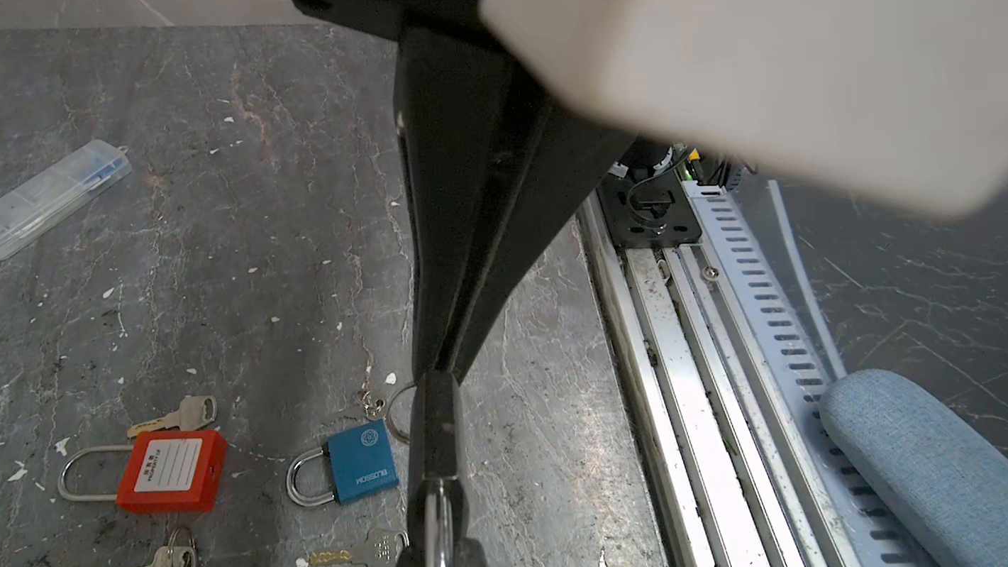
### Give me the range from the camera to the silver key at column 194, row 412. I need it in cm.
About 30.2 cm from the camera.

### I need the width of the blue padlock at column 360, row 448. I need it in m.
Something like 0.035 m.

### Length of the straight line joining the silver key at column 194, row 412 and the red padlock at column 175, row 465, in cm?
Roughly 4.3 cm.

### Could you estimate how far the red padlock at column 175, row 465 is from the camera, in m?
It's roughly 0.265 m from the lens.

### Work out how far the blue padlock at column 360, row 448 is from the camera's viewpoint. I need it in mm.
Looks like 277 mm.

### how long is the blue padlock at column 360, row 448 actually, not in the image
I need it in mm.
I'd put the blue padlock at column 360, row 448 at 63 mm.

